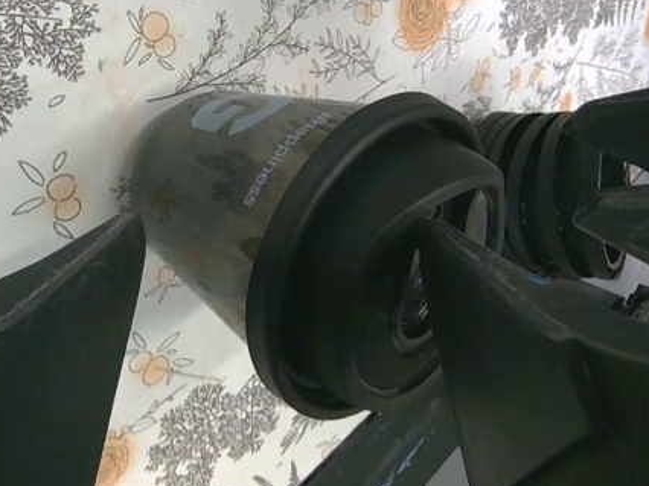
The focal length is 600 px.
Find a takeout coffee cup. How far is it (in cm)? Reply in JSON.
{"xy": [285, 206], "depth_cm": 13.5}
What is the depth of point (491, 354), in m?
0.099
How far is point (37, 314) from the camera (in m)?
0.087
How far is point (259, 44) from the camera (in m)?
0.233
